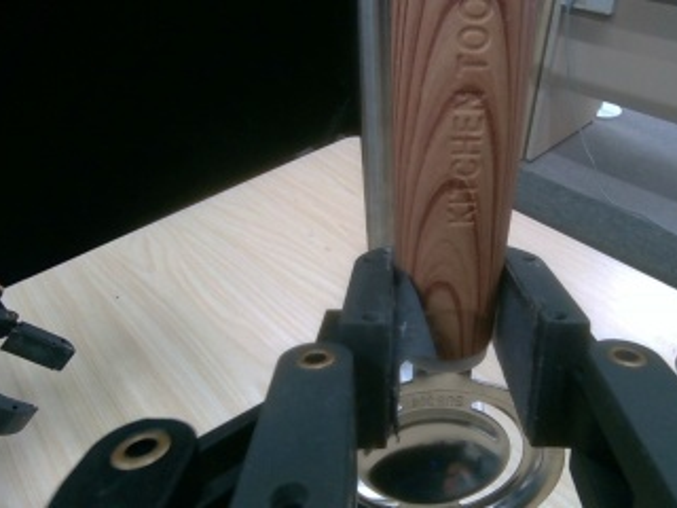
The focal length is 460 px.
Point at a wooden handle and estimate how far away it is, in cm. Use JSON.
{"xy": [462, 41], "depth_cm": 7.4}
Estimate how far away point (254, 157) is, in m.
1.350
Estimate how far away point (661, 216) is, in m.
1.624
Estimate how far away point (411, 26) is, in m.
0.075
